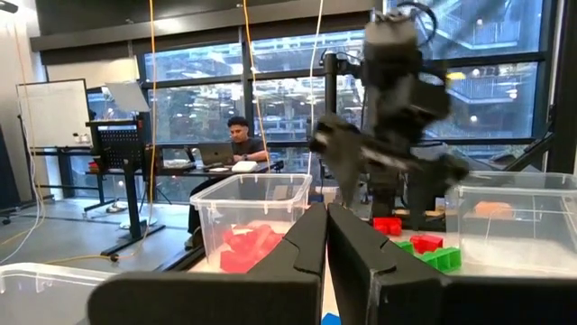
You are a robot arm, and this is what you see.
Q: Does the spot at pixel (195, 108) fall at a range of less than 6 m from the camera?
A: Yep
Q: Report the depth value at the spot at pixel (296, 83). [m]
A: 3.25 m
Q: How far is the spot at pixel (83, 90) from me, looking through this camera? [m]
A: 3.09 m
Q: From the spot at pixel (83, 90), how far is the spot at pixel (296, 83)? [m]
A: 2.29 m
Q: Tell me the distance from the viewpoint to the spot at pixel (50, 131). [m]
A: 3.24 m
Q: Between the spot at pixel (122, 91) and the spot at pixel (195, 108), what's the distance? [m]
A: 0.82 m
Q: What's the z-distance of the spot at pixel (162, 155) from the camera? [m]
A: 2.45 m
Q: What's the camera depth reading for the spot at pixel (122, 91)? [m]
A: 3.29 m
